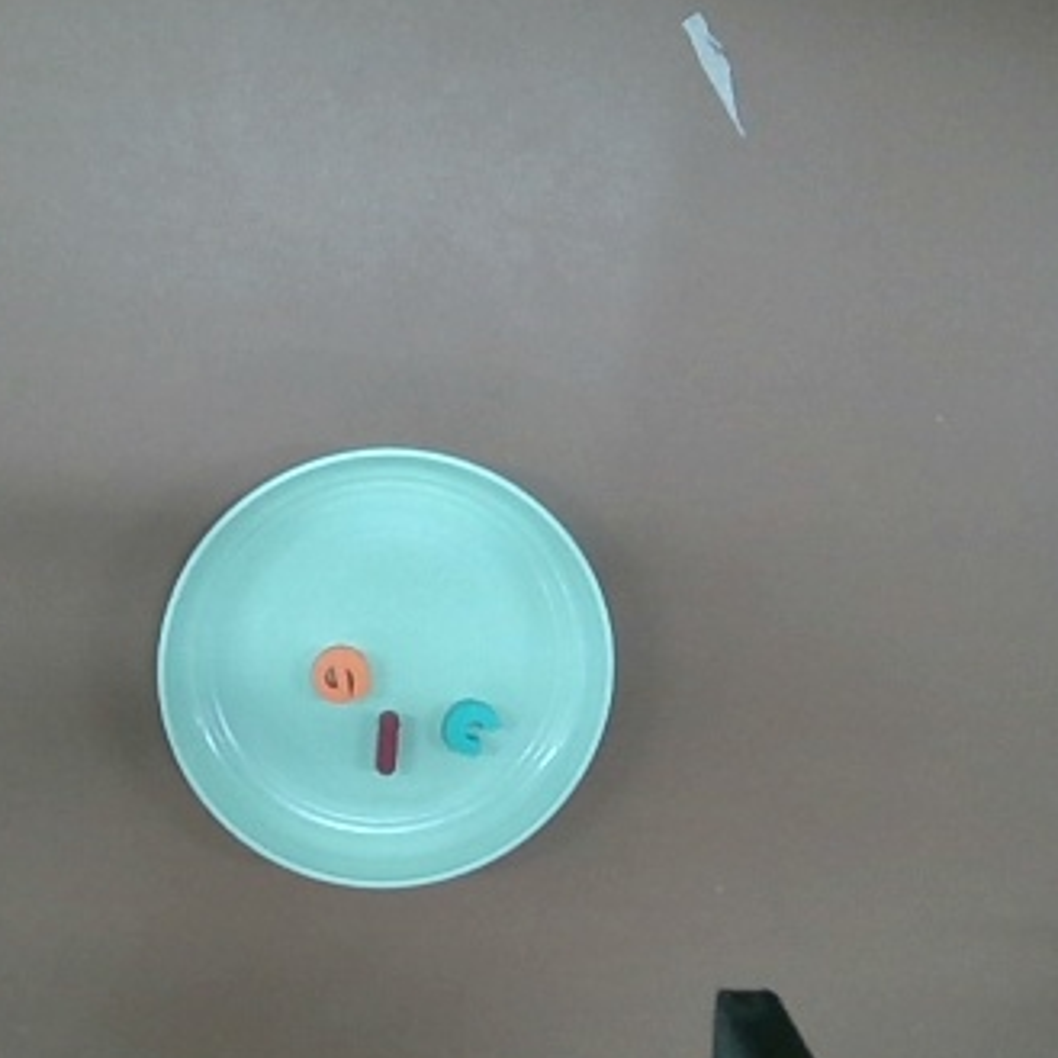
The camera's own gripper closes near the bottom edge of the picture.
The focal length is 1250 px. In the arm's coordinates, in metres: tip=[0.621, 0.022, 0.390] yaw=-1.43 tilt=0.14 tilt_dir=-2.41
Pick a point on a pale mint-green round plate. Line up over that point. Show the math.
Pale mint-green round plate: at (413, 557)
Where the gripper would land: (332, 508)
Error right in the picture ≈ 0.035 m
Error up in the picture ≈ -0.024 m
Picture right, in the arm's axes = (cos(yaw), sin(yaw)) = (cos(-1.43), sin(-1.43)) = (0.140, -0.990)
Picture up, in the arm's axes = (-sin(yaw), cos(yaw)) = (0.990, 0.140)
Move = error right × picture right + error up × picture up = 0.035 × (0.140, -0.990) + (-0.024) × (0.990, 0.140) = (-0.019, -0.038) m
Goal = tip + move = (0.621, 0.022) + (-0.019, -0.038) = (0.602, -0.016) m
Distance to move = √((-0.019)² + (-0.038)²) = 0.042 m
Already lined up (within 0.02 m)? 0.042 ≥ 0.02, so no
